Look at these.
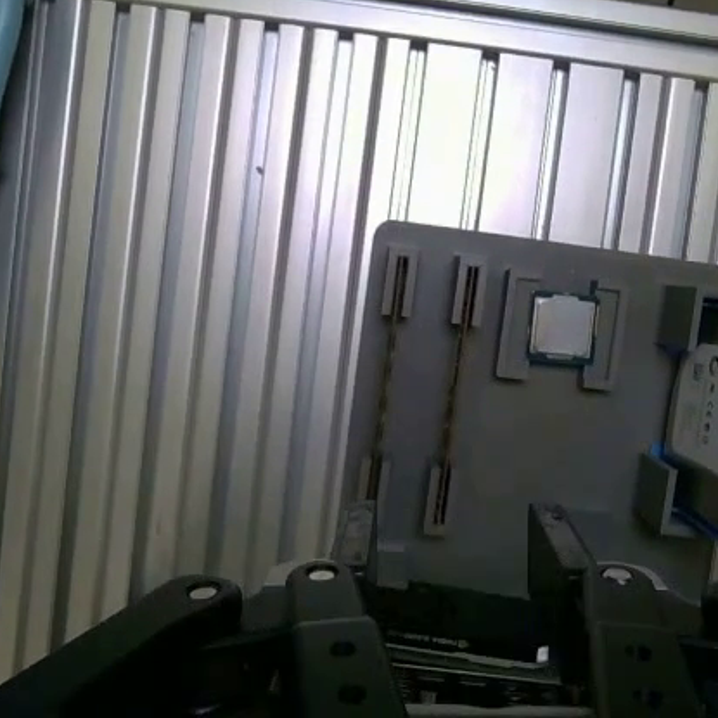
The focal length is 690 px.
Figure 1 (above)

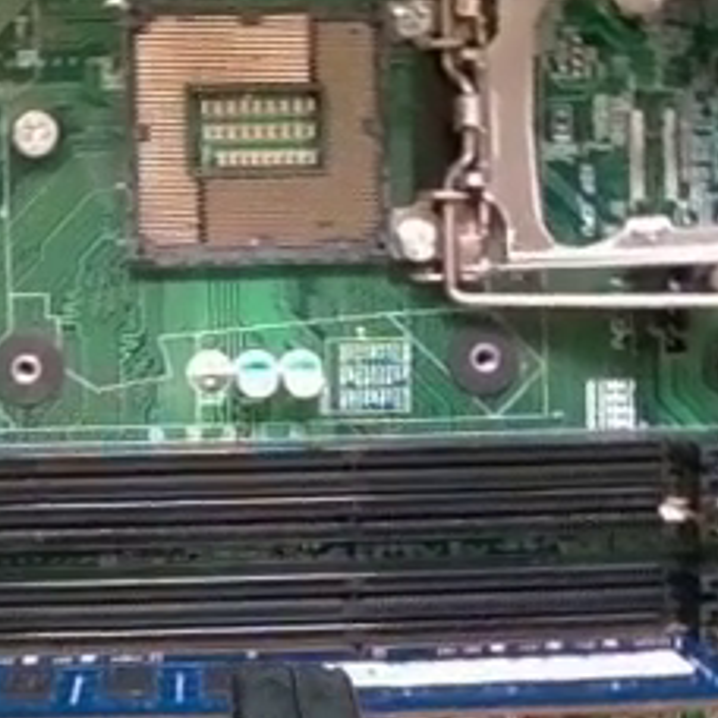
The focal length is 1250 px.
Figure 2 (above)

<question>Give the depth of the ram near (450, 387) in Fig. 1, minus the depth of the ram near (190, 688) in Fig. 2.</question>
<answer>7.1 in.</answer>
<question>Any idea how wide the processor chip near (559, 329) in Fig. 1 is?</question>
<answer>1.3 in.</answer>
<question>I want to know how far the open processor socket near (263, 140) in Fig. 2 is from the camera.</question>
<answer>8.0 in.</answer>
